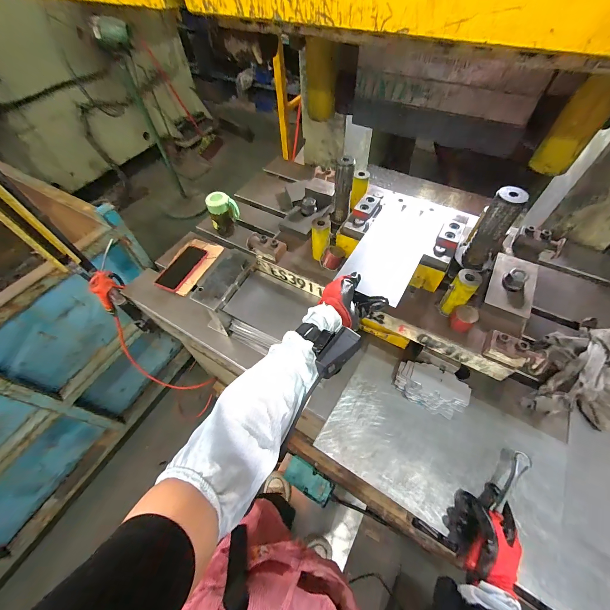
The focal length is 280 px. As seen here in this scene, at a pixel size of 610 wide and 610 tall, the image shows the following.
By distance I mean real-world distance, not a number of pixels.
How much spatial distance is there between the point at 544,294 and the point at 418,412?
1.613 feet

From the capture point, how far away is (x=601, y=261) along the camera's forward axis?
802 mm

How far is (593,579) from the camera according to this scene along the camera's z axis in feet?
1.430

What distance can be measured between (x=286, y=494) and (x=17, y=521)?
113.6 centimetres

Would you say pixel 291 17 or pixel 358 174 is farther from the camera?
pixel 358 174

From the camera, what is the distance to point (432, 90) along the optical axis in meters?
0.354

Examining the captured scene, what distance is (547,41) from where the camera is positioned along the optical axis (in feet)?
0.438

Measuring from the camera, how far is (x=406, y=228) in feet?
1.919

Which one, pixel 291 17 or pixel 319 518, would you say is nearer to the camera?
pixel 291 17

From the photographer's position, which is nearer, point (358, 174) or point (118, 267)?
point (358, 174)

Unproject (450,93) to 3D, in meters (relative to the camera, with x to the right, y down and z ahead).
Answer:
(0.179, -0.261, 0.348)

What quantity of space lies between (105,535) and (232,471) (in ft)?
5.854

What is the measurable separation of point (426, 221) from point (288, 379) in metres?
0.450

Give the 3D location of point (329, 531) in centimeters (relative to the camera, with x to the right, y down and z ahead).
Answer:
(9.8, 92.0, 114.4)

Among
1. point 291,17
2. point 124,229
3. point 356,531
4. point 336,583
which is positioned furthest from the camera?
point 356,531

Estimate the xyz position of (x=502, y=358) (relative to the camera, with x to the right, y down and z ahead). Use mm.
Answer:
(345, 93, 491)

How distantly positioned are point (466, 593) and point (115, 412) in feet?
5.053

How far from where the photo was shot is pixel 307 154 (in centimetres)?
109.8

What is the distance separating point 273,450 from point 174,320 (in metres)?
0.535

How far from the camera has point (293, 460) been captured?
3.909ft

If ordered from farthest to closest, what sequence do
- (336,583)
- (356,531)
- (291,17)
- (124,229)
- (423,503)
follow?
1. (356,531)
2. (124,229)
3. (423,503)
4. (336,583)
5. (291,17)

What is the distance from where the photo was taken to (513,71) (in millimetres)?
306

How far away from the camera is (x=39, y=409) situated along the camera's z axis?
104.1 cm
